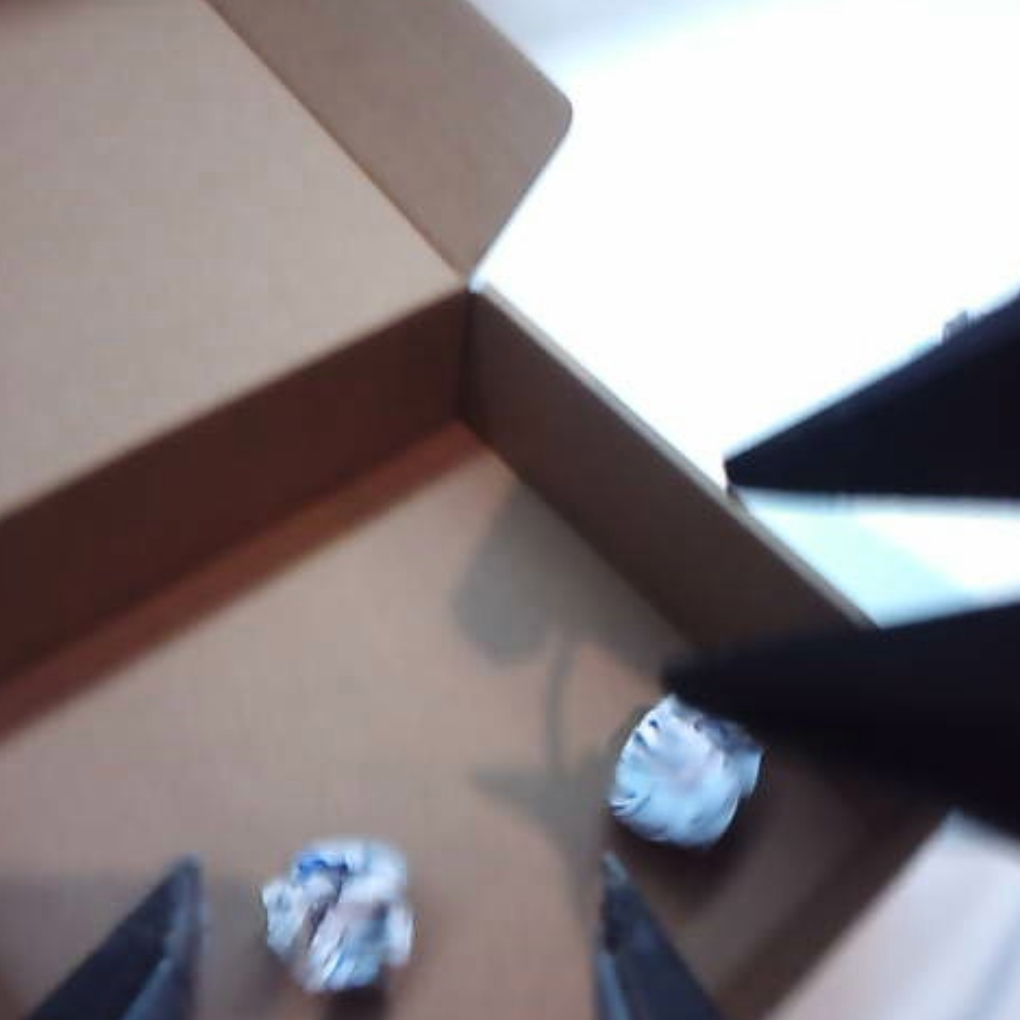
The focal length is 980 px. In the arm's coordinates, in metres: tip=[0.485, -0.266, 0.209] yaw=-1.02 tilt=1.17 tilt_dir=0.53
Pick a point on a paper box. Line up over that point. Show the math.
Paper box: at (212, 536)
Spot straight below the gripper: below the image
Error right in the image ≈ -0.067 m
Error up in the image ≈ 0.141 m
Image right, in the arm's axes = (cos(yaw), sin(yaw)) = (cos(-1.02), sin(-1.02)) = (0.523, -0.852)
Image up, in the arm's axes = (-sin(yaw), cos(yaw)) = (0.852, 0.523)
Move = error right * image right + error up * image up = -0.067 * (0.523, -0.852) + 0.141 * (0.852, 0.523) = (0.085, 0.131) m
Target = tip + move = (0.485, -0.266) + (0.085, 0.131) = (0.570, -0.135) m
Length of the move = sqrt(0.085^2 + 0.131^2) = 0.156 m
Lined up to begin with (within 0.02 m)? 0.156 >= 0.02, so no
